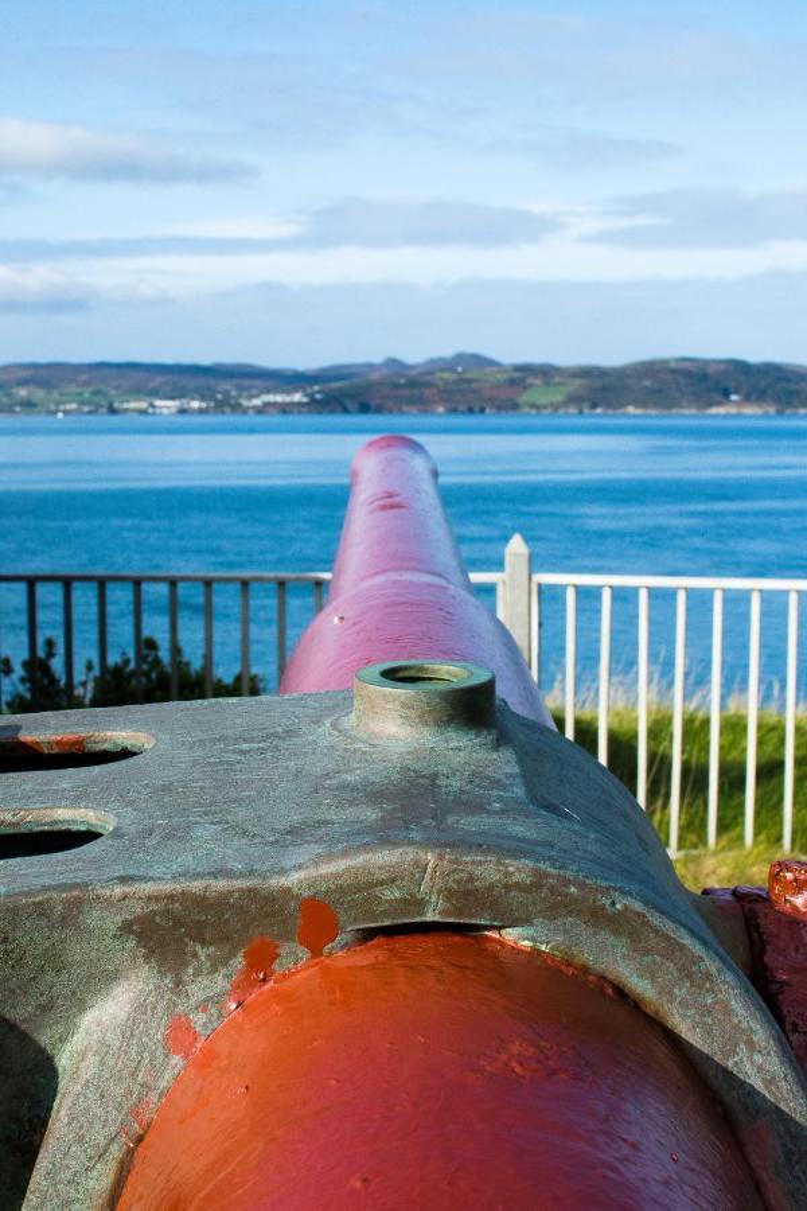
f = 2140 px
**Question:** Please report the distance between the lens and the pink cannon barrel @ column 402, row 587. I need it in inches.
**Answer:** The distance from the camera to the pink cannon barrel @ column 402, row 587 is 142.7 in.

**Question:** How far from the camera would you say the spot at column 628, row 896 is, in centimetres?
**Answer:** The spot at column 628, row 896 has a depth from the camera of 265.5 cm.

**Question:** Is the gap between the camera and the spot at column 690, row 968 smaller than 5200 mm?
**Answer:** Yep

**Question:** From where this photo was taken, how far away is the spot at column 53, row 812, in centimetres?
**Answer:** The spot at column 53, row 812 is at a depth of 276.7 cm.

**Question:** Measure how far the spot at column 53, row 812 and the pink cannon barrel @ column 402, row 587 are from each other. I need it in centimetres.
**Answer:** Between the spot at column 53, row 812 and the pink cannon barrel @ column 402, row 587, the distance is 101.5 cm.

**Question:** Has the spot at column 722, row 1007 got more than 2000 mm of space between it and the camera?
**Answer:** Yep

